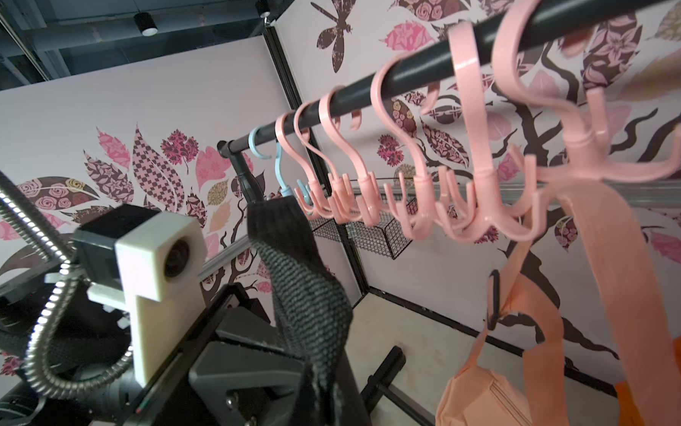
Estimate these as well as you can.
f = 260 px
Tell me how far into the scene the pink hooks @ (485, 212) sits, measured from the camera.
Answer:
By my estimate, the pink hooks @ (485, 212) are 16.2cm from the camera.
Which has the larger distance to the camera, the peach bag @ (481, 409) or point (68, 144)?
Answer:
Checking the peach bag @ (481, 409) against point (68, 144), the farther from the camera turns out to be point (68, 144).
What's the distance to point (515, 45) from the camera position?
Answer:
Point (515, 45) is at a depth of 10.8cm.
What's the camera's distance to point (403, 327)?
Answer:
From the lens, point (403, 327) is about 84.5cm away.
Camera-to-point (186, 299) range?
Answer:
The distance from the camera to point (186, 299) is 15.1cm.
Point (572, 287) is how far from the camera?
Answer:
Relative to the camera, point (572, 287) sits at a depth of 56.3cm.
